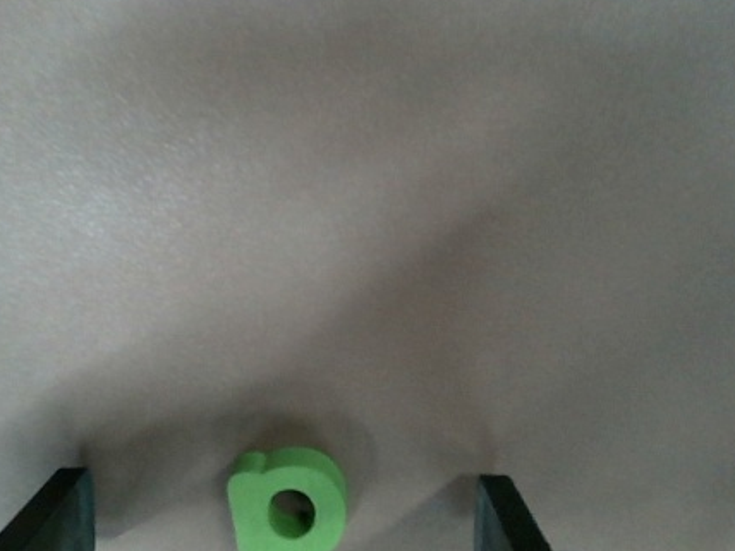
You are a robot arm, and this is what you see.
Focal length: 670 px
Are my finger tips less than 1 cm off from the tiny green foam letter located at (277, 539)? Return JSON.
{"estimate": false}
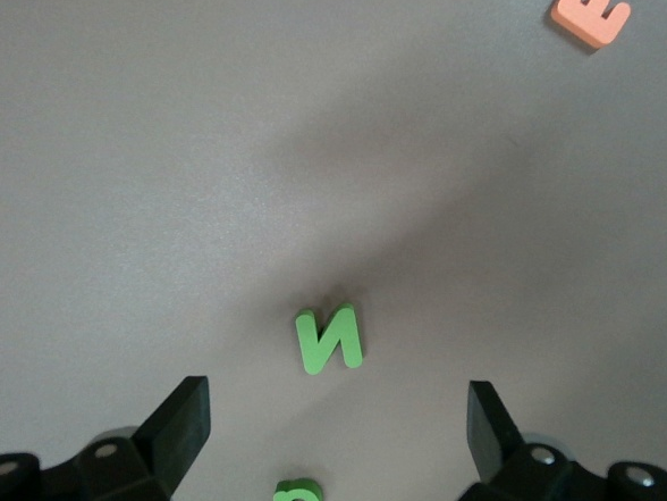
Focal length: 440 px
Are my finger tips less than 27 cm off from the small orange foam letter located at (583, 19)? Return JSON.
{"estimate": true}
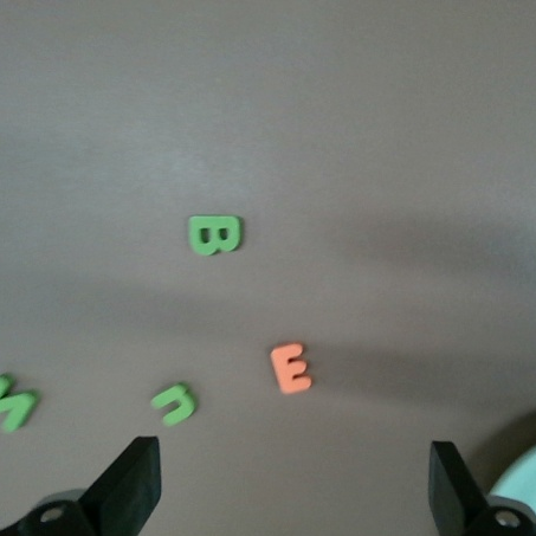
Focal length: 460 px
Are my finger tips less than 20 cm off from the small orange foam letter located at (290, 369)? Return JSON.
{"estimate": true}
